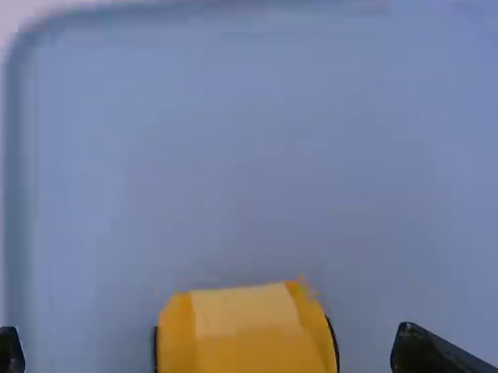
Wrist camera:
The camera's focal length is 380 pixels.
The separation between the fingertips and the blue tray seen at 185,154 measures 90 mm.
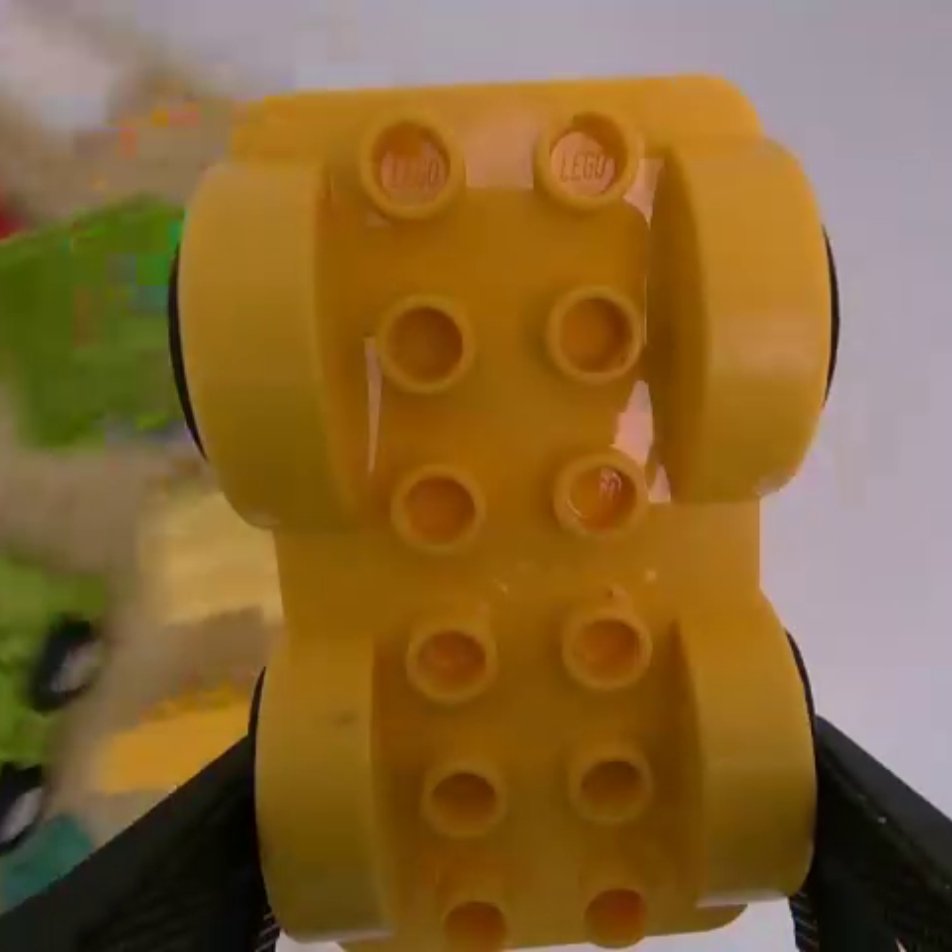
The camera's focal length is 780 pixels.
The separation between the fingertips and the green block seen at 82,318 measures 200 mm.
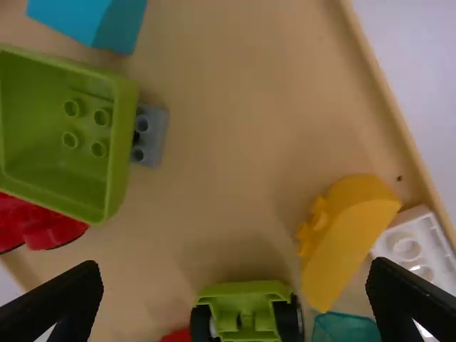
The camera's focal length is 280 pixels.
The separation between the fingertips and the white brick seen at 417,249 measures 92 mm.
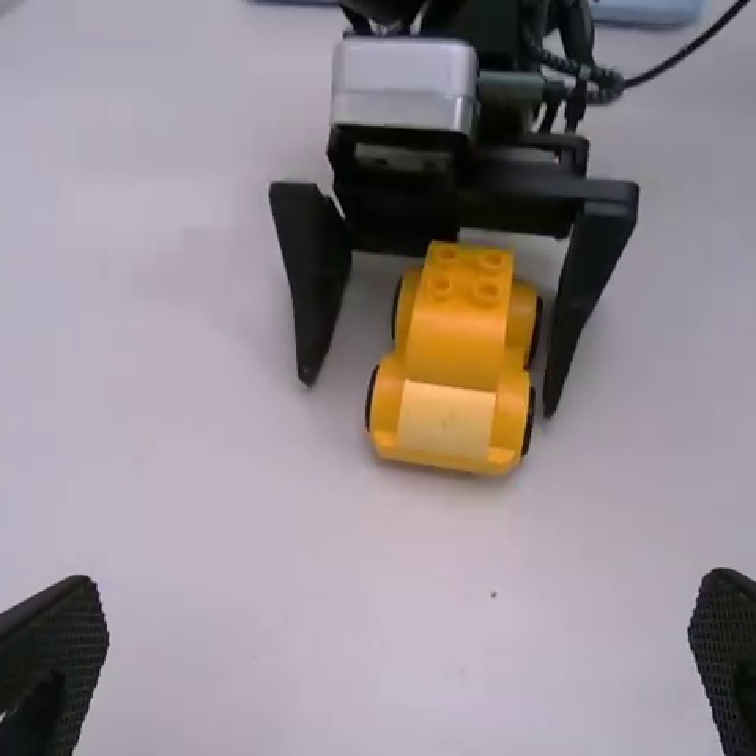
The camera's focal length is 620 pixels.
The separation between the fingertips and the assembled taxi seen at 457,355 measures 121 mm.
